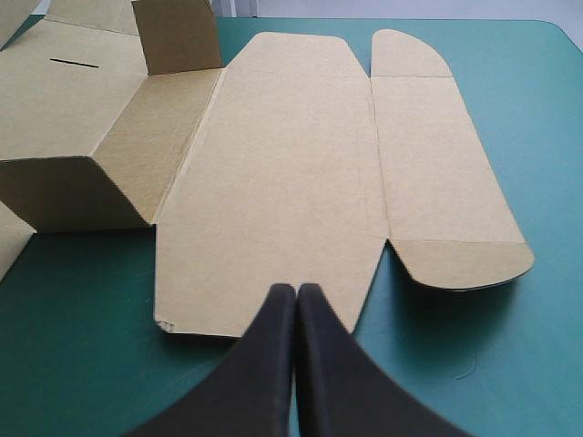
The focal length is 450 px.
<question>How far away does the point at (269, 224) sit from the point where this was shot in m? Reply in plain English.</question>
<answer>The point at (269, 224) appears at a camera distance of 0.355 m.</answer>
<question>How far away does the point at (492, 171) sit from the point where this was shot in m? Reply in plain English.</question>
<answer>The point at (492, 171) appears at a camera distance of 0.403 m.</answer>
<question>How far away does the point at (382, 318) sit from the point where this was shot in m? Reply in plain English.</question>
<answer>The point at (382, 318) appears at a camera distance of 0.302 m.</answer>
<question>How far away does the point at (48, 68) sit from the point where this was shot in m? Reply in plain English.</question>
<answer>The point at (48, 68) appears at a camera distance of 0.556 m.</answer>
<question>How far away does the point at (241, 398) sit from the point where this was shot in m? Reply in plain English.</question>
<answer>The point at (241, 398) appears at a camera distance of 0.069 m.</answer>
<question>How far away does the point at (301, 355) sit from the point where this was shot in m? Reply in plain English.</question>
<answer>The point at (301, 355) appears at a camera distance of 0.096 m.</answer>
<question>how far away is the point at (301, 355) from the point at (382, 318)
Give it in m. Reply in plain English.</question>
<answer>The segment joining the point at (382, 318) and the point at (301, 355) has a length of 0.219 m.</answer>
